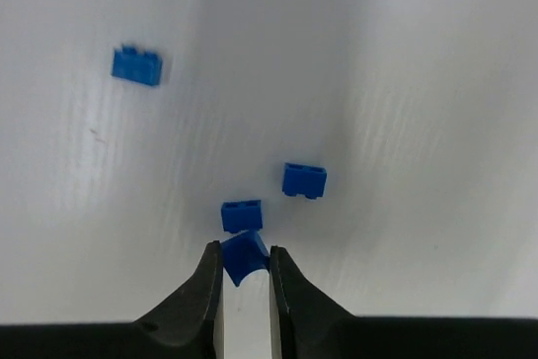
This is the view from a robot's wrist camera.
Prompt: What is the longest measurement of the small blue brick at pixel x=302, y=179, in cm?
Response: 1.6

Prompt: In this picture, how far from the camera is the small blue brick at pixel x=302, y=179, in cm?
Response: 14.7

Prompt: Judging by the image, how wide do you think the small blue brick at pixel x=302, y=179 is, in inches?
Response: 0.4

